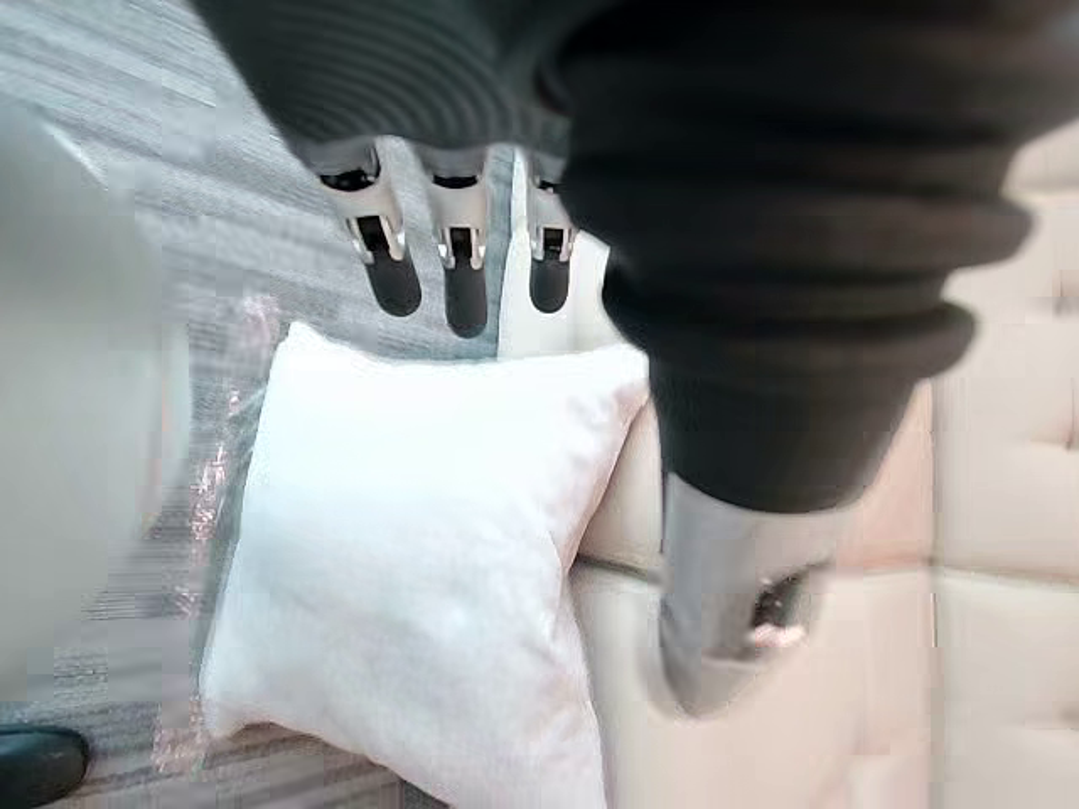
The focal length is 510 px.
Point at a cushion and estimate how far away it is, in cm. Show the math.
Pixel: (395, 624)
Edge pixels: (400, 774), (441, 364)
Size in pixels = sqrt((441 - 400)^2 + (774 - 364)^2) = 412 px
Physical size: about 33.5 cm
Depth = focal length * physical size / size in pixels = 510 * 33.5 / 412 = 41.5 cm
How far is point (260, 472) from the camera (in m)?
0.494
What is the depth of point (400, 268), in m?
0.157
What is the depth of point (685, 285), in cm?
6.0
